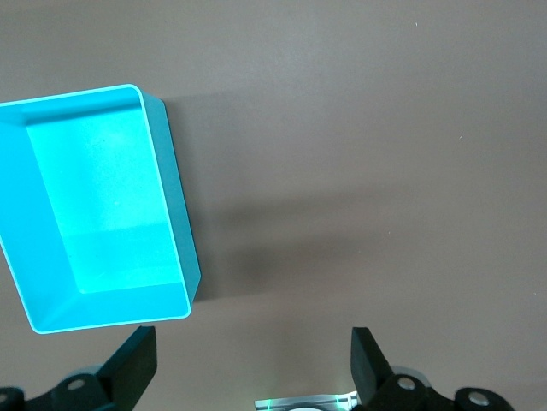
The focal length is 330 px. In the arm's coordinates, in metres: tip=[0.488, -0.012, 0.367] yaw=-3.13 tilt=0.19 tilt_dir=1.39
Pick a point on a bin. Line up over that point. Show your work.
Bin: at (176, 205)
Where the gripper would land: (277, 183)
Offset right in the image ≈ -0.144 m
Offset up in the image ≈ -0.018 m
Image right, in the arm's axes = (cos(yaw), sin(yaw)) = (cos(-3.13), sin(-3.13)) = (-1.000, -0.012)
Image up, in the arm's axes = (-sin(yaw), cos(yaw)) = (0.012, -1.000)
Move = offset right · image right + offset up · image up = -0.144 · (-1.000, -0.012) + (-0.018) · (0.012, -1.000) = (0.144, 0.020) m
New position = tip + move = (0.488, -0.012) + (0.144, 0.020) = (0.632, 0.008) m
Distance to move = √(0.144² + 0.020²) = 0.145 m
Already lined up (within 0.02 m)? 0.145 ≥ 0.02, so no
